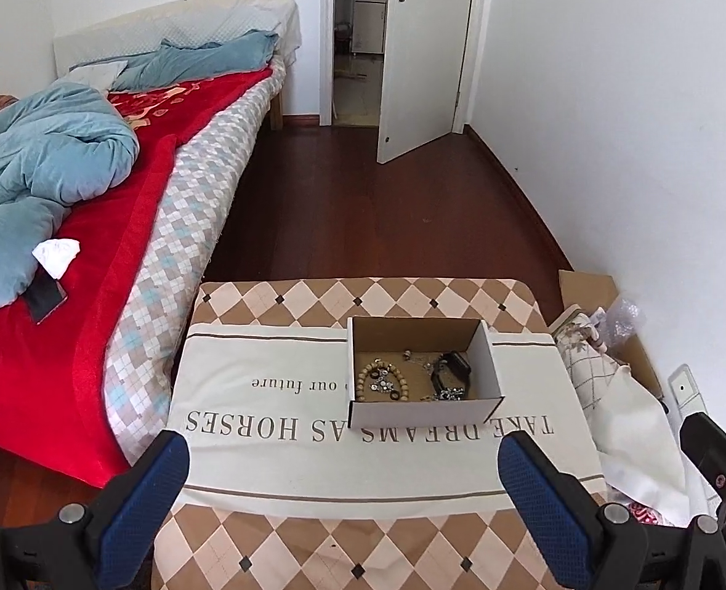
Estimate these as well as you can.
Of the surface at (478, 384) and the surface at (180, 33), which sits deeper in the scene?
surface at (180, 33)

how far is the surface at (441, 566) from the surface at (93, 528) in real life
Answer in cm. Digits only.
39.2

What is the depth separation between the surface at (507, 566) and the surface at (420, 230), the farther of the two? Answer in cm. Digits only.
118.5

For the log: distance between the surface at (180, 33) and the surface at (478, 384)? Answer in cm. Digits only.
227.5

